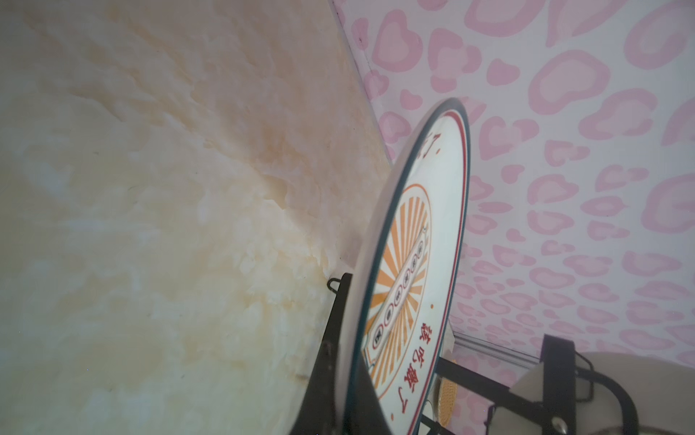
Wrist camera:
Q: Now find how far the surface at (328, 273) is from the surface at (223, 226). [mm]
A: 160 mm
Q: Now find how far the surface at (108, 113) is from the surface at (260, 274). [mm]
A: 171 mm
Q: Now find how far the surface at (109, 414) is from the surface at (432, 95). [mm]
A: 481 mm
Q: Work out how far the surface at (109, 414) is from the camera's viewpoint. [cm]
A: 17 cm
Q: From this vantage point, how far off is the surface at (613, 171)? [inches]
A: 13 in
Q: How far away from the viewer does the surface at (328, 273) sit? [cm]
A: 34 cm
